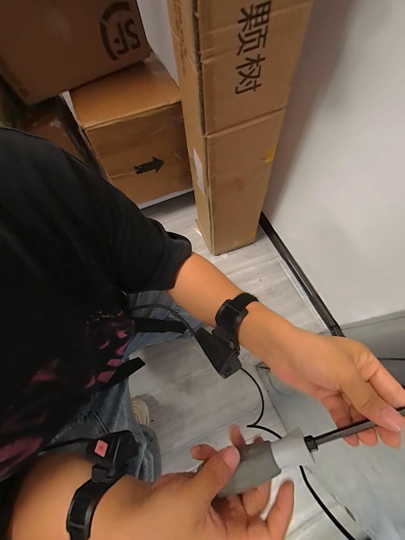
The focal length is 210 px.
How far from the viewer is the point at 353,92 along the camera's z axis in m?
0.486

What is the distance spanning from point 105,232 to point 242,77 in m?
0.386

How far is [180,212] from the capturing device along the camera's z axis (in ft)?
3.483

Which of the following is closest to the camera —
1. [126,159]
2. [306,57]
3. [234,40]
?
[234,40]

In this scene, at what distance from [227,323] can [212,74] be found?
412 millimetres

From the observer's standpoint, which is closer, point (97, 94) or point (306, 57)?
point (306, 57)

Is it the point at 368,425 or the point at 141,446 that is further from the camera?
the point at 141,446

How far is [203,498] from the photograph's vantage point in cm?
17.5

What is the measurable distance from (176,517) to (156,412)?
65.8 cm

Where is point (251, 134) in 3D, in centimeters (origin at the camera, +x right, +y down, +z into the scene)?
(11.3, -31.2, 49.3)

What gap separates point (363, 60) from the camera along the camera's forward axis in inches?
16.69

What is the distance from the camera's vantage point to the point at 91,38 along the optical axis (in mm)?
563

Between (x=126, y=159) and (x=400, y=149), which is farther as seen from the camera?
(x=126, y=159)

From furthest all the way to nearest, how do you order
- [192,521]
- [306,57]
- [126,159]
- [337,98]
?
[126,159] > [337,98] > [306,57] > [192,521]

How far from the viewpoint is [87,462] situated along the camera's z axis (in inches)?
10.97

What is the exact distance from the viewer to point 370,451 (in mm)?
290

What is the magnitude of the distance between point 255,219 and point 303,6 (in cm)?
51.2

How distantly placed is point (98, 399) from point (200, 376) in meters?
0.406

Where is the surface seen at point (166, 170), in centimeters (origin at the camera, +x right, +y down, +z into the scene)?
(-13.0, -36.6, 78.2)

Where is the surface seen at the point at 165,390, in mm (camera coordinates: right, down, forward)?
(-133, 427, 758)

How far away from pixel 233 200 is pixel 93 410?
0.629 meters

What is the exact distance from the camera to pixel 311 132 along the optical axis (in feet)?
1.956

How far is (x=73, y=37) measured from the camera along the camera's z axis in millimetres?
548
